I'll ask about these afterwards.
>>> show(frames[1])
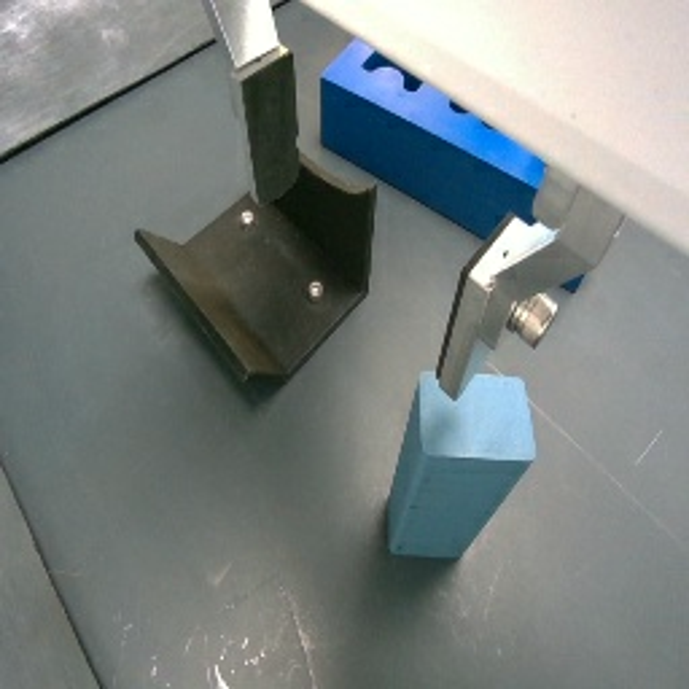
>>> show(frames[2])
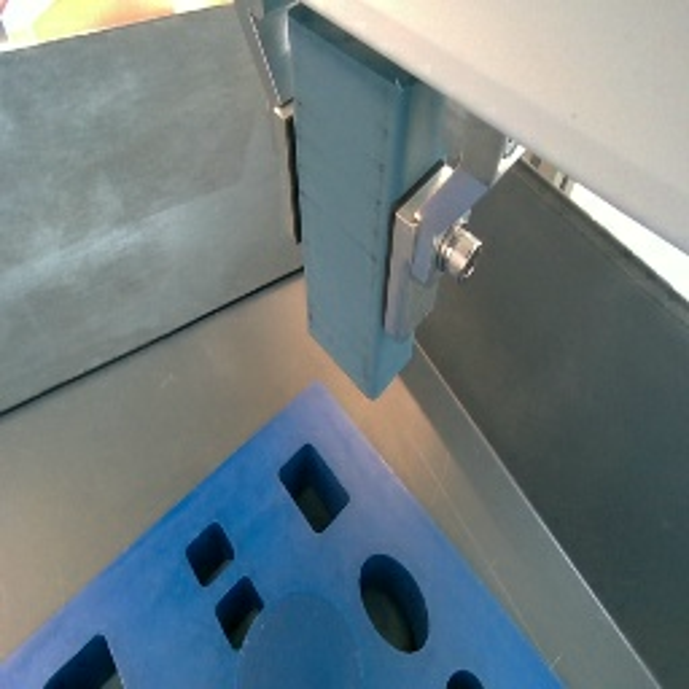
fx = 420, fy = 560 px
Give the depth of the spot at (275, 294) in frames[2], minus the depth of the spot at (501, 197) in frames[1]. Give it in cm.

12.0

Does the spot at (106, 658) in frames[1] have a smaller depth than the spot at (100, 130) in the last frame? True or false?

True

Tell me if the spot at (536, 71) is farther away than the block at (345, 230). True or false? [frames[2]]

False

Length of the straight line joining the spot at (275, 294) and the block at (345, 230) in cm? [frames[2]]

29.2

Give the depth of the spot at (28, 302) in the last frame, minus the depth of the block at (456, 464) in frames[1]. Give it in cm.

19.4

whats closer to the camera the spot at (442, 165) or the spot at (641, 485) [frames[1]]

spot at (641, 485)

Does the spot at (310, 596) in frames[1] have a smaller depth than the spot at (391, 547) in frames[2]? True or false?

True

